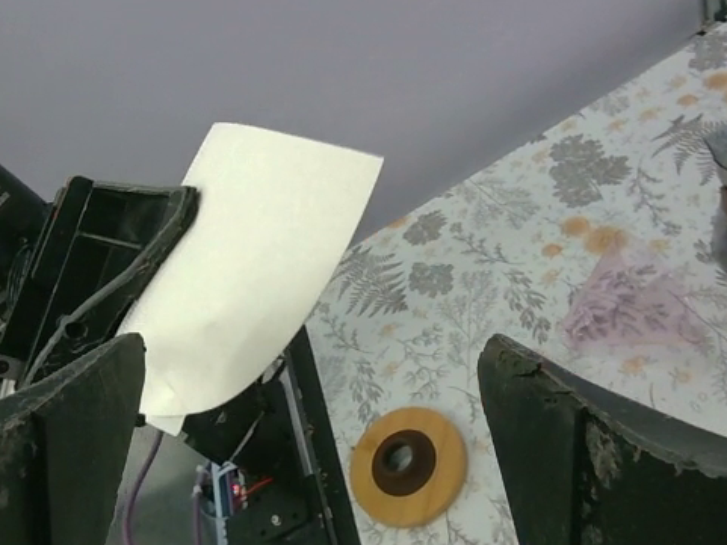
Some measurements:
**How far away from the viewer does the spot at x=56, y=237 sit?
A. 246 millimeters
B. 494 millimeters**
A.

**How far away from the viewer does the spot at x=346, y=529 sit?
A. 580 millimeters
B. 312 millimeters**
A.

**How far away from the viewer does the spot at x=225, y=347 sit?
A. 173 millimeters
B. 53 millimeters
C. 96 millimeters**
A.

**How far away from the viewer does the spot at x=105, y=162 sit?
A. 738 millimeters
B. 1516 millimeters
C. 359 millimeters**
A.

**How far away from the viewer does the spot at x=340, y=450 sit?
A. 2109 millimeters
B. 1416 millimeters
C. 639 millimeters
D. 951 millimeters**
C.

